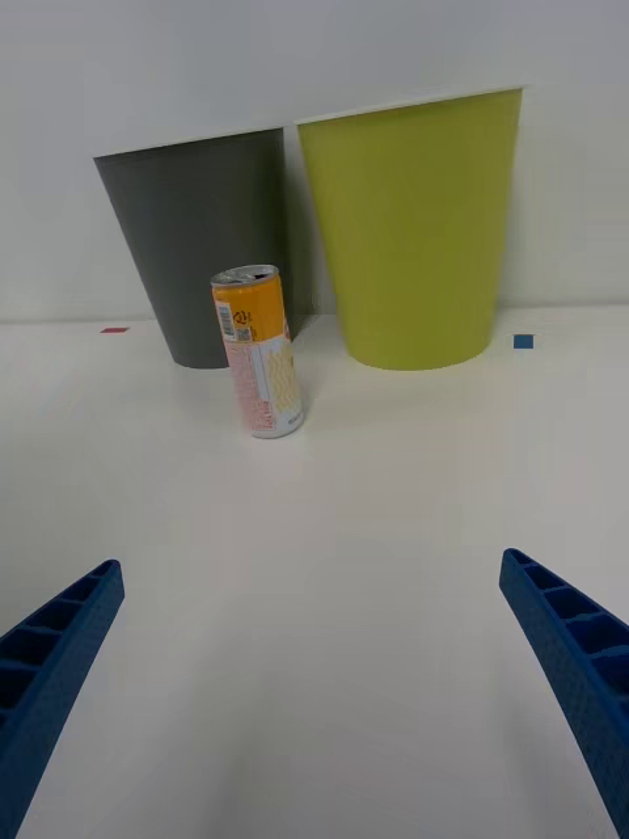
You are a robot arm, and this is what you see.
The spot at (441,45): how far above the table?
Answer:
27.4 cm.
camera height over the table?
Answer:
22.4 cm.
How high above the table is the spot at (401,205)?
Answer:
15.7 cm.
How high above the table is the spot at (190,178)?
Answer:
19.7 cm.
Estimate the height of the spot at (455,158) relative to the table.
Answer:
18.6 cm.
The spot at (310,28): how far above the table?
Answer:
31.0 cm.
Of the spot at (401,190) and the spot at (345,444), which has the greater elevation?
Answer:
The spot at (401,190).
